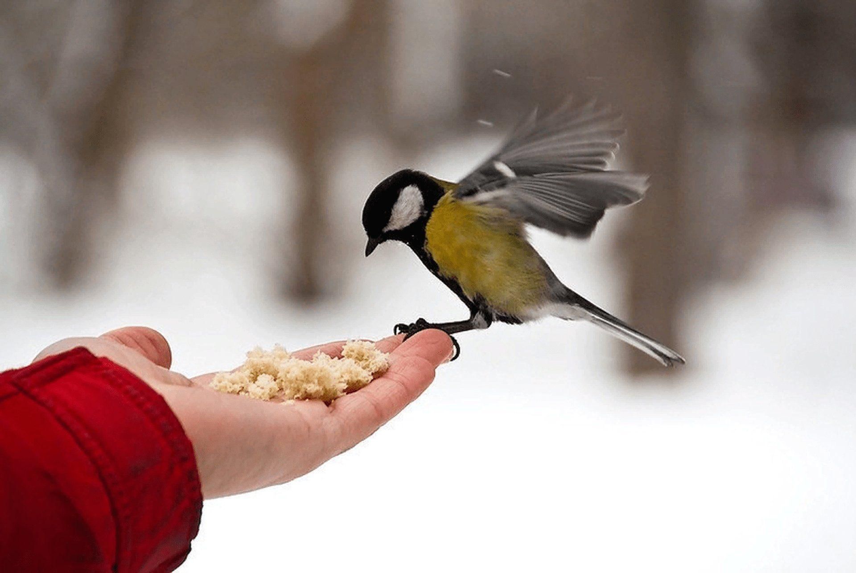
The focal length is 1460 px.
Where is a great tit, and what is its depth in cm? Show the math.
Pixel: (499, 217)
Opposite edges: (365, 253), (645, 176)
Apparent span = sqrt((645 - 365)^2 + (253 - 176)^2) = 290 px
True span ≈ 11.7 cm
Depth = focal length * true span / apparent span = 1460 * 11.7 / 290 = 58.9 cm
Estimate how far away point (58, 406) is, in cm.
41.6
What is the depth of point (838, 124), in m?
0.72
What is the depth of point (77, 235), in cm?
77.0
